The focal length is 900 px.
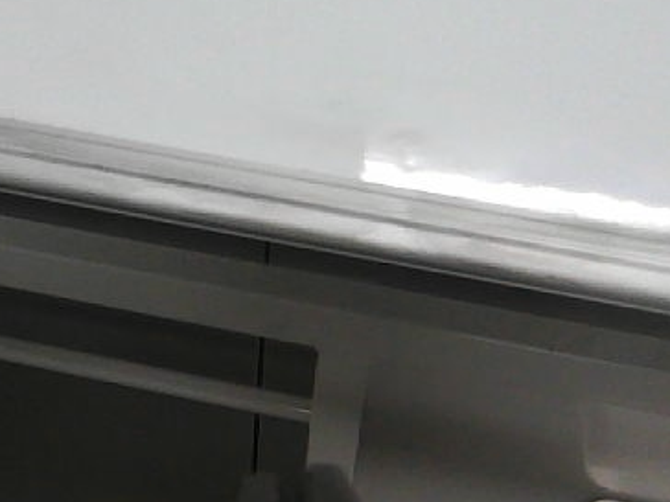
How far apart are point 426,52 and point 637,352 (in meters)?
0.109

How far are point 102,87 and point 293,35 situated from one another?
60mm

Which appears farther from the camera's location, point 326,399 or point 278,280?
point 326,399

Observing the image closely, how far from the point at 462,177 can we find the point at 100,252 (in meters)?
0.120

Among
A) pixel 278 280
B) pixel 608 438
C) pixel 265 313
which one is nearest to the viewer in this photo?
pixel 278 280

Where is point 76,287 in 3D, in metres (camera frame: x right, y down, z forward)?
(-0.092, 0.013, 0.318)

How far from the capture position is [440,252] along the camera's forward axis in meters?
0.258

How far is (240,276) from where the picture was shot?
288 millimetres

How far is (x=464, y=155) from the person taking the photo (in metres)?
0.261

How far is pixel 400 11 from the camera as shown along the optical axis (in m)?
0.263

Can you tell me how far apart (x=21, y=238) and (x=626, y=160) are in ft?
0.627

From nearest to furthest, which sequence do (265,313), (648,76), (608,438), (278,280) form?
(648,76)
(278,280)
(265,313)
(608,438)

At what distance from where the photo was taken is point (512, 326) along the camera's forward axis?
27.3 cm

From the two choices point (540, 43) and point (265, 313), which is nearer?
point (540, 43)

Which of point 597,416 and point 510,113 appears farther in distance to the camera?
point 597,416

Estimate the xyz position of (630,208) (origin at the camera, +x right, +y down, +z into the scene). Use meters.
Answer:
(0.082, -0.012, 0.256)

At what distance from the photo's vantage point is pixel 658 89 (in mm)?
255

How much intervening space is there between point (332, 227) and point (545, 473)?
0.155 meters

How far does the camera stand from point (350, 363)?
0.327m

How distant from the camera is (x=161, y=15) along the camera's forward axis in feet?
0.888

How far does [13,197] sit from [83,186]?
1.19 inches

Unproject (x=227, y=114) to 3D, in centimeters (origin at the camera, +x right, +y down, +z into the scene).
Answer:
(-3.2, -4.0, 26.9)

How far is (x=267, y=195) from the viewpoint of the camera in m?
0.265
